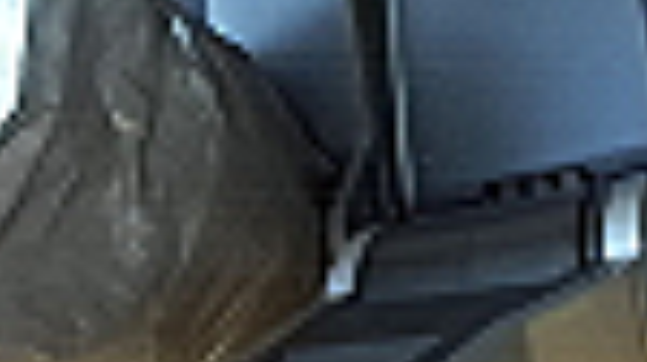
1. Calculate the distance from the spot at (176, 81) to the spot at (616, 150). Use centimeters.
23.4 centimeters
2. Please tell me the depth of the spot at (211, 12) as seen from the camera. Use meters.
0.578 meters
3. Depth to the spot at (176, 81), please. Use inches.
14.6 inches
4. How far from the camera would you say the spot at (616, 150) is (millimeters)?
415 millimeters
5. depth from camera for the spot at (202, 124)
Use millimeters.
380 millimeters
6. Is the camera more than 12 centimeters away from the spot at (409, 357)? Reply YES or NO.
YES
